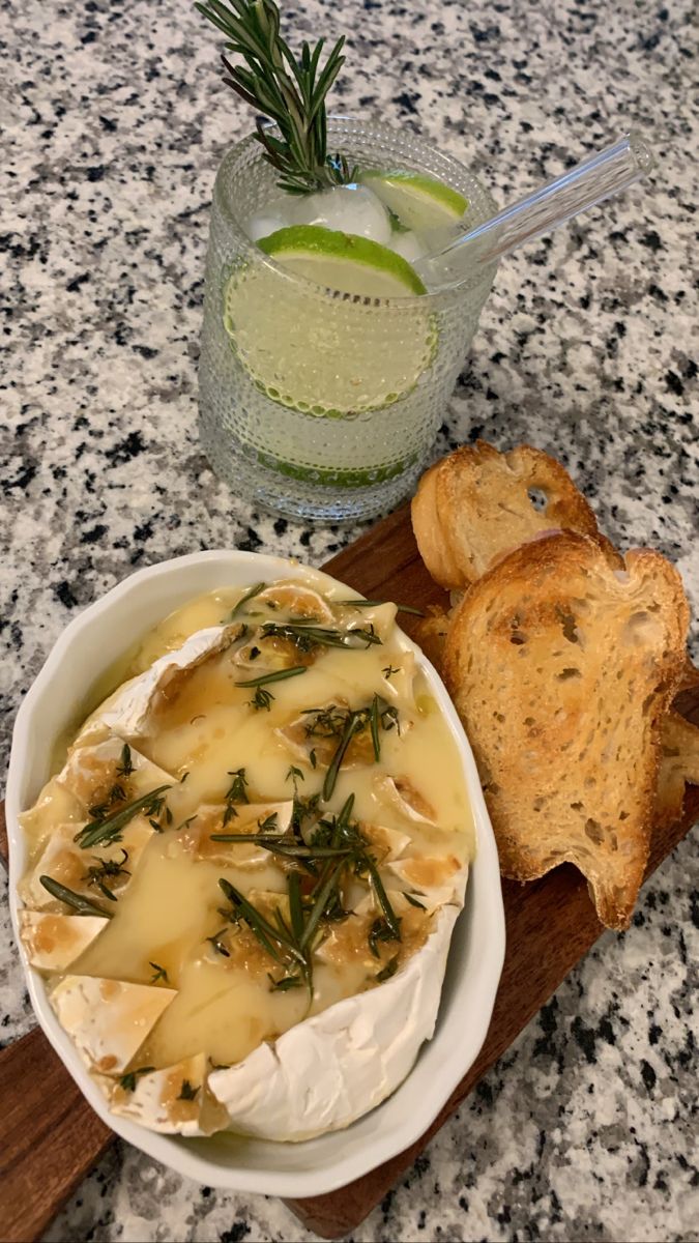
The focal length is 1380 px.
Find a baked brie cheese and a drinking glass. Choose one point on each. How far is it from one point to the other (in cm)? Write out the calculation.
Baked brie cheese: pixel (254, 865), depth ~ 32.4 cm
Drinking glass: pixel (326, 352), depth ~ 37.4 cm
Offset in the image plane ~ 13.1 cm
Depth offset = 37.4 - 32.4 = 5.0 cm
Straight-line distance = sqrt(offset in the image plane**2 + depth offset**2) = sqrt(13.1**2 + 5.0**2) = 14.0 cm
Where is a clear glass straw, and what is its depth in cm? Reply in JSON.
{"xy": [537, 212], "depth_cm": 38.3}
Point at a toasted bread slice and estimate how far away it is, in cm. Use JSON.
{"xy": [571, 707], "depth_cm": 37.7}
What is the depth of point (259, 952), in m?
0.313
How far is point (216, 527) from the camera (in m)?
0.436
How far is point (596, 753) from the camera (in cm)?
37.3
